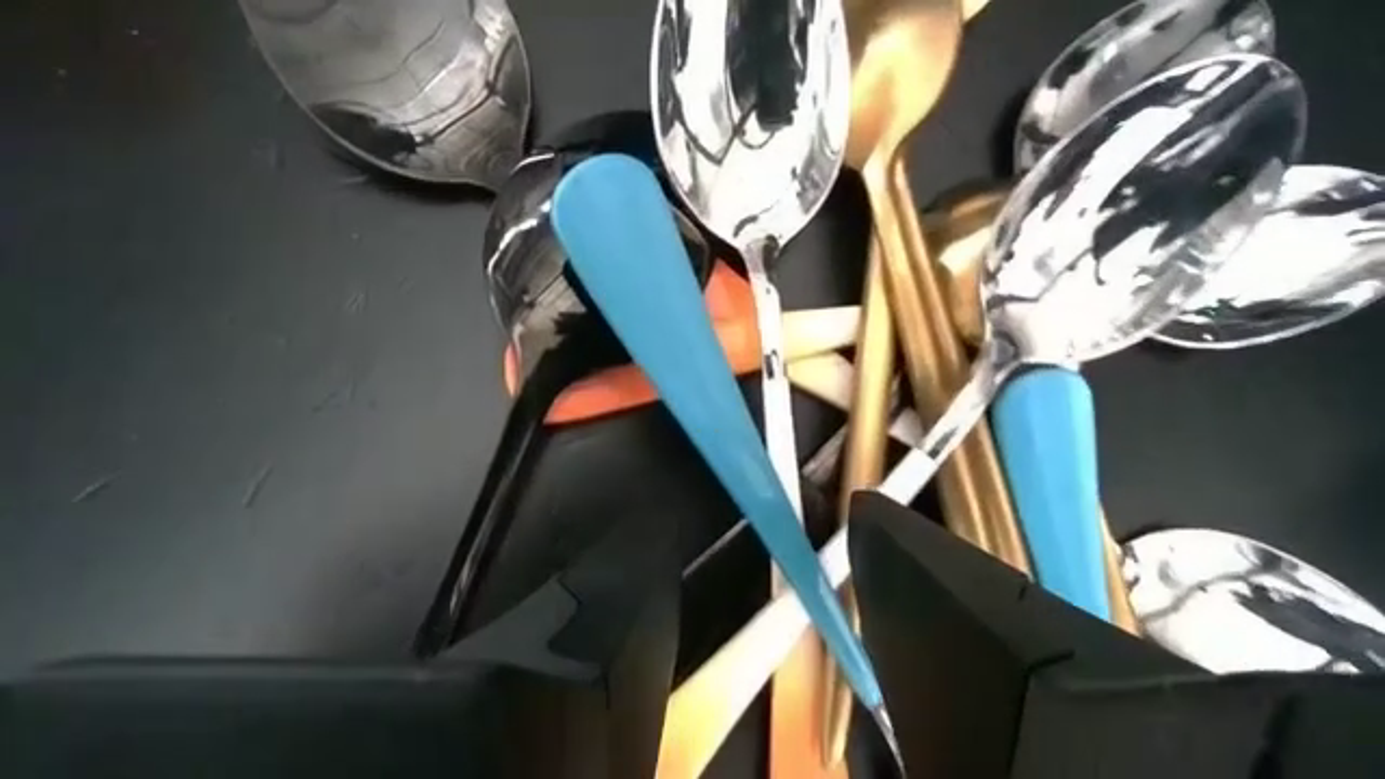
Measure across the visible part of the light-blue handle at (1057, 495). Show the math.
Real span ≈ 1.3 cm
Endpoints: (1013, 499), (1097, 492)
Apparent span = √((1097 − 1013)² + (499 − 492)²) = 84 px
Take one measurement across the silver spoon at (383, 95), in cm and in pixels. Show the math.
Real span ≈ 3.8 cm
Endpoints: (293, 95), (529, 95)
Apparent span = 529 − 293 = 236 px
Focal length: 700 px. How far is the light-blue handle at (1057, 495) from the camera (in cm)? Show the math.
Distance = focal length × real span / apparent span = 700 × 1.3 / 84 = 10.8 cm
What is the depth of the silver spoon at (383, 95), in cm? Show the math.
Distance = focal length × real span / apparent span = 700 × 3.8 / 236 = 11.3 cm
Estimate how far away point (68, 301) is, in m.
0.11
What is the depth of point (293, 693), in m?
0.04
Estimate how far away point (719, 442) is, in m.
0.10
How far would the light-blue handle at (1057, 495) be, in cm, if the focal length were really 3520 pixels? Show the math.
Distance = focal length × real span / apparent span = 3520 × 1.3 / 84 = 54.5 cm
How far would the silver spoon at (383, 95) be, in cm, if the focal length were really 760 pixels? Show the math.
Distance = focal length × real span / apparent span = 760 × 3.8 / 236 = 12.2 cm
